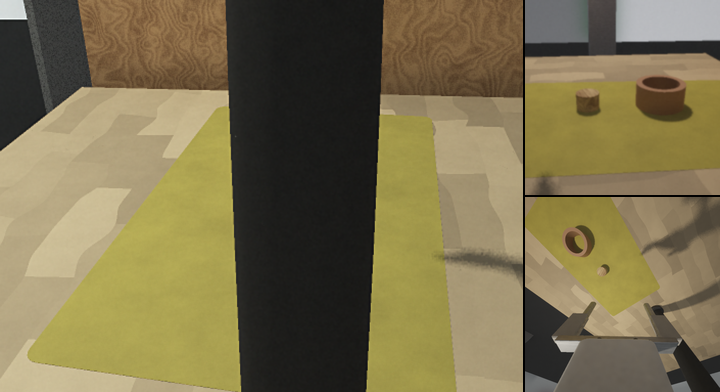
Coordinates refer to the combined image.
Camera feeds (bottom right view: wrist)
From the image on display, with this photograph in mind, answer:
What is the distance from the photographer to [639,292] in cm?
43.4

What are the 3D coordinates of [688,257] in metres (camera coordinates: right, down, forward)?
(0.323, -0.179, 0.361)

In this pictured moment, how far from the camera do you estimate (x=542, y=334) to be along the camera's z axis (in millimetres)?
1721

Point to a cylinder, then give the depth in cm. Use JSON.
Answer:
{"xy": [602, 271], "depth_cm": 35.8}

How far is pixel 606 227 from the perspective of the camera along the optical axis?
0.315 metres

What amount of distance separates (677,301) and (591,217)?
61.1cm

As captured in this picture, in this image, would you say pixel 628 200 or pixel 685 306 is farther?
pixel 685 306

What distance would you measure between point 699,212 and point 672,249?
149 mm

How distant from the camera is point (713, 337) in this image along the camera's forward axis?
1.921 feet

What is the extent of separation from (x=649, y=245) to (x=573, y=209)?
13.44 inches

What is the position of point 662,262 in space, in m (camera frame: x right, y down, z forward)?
(0.201, -0.161, 0.370)

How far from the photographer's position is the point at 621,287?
0.423 metres

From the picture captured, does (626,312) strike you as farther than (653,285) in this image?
Yes

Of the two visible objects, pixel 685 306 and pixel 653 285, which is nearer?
pixel 653 285

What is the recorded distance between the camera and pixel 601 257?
36.2cm

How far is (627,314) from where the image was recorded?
1.646 ft

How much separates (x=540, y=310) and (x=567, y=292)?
167.5 centimetres

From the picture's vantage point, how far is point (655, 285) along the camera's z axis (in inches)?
16.47
